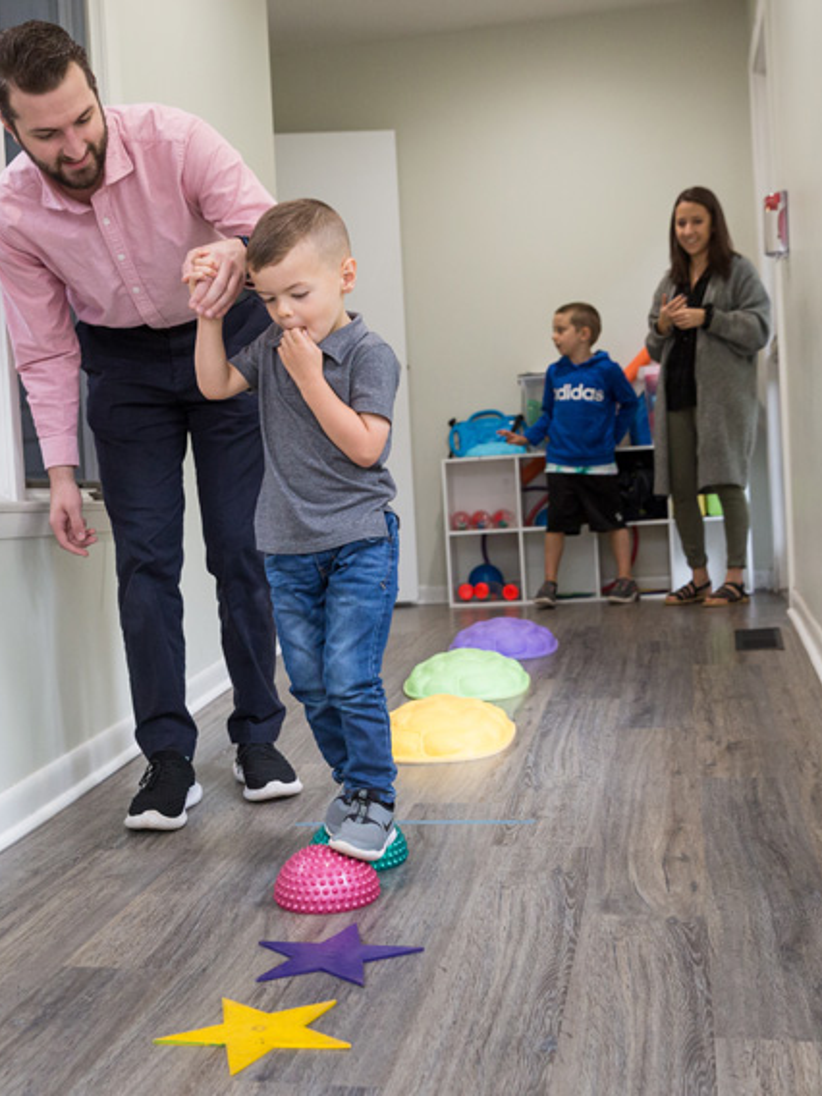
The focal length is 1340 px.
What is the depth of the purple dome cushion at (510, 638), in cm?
403.5
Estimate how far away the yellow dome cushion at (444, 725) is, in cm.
269.3
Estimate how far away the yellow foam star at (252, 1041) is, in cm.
137.7
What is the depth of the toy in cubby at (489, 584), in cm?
573.8
